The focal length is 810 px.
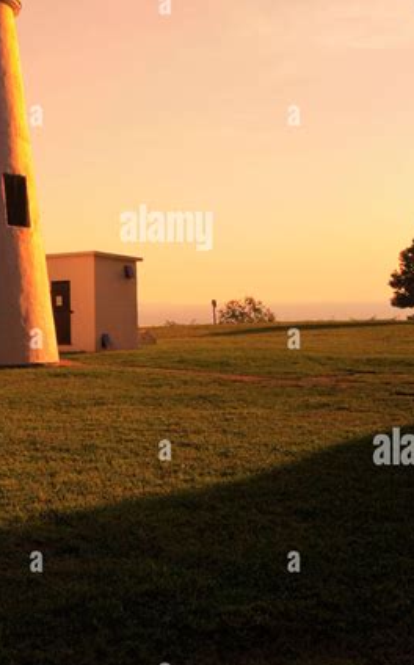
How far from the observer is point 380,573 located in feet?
23.5

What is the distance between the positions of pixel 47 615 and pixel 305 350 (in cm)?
2327

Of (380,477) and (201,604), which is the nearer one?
(201,604)

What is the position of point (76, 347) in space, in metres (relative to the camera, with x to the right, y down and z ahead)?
(-4.98, 0.56, 30.79)

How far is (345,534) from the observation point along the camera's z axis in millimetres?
8116

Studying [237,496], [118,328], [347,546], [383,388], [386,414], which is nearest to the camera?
[347,546]

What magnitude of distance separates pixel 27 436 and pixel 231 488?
164 inches

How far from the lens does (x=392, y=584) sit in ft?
22.6

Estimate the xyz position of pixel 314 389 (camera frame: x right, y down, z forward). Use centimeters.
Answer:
(239, 126, 1844)

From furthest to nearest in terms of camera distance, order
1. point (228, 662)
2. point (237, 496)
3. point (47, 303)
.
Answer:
point (47, 303), point (237, 496), point (228, 662)

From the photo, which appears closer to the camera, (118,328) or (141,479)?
(141,479)

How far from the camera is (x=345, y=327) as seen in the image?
45971mm

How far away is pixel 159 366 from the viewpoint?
78.9ft

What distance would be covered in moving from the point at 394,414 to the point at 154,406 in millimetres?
4420

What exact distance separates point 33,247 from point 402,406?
12.1 metres

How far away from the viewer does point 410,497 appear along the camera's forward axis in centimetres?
952

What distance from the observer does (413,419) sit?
14311 millimetres

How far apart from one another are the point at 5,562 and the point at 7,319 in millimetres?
15695

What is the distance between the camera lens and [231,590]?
664 centimetres

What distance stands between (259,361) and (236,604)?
1835cm

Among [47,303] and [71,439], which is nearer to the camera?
[71,439]

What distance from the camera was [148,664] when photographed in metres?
5.51

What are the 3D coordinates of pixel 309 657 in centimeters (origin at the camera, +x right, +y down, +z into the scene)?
(68, 218, 569)
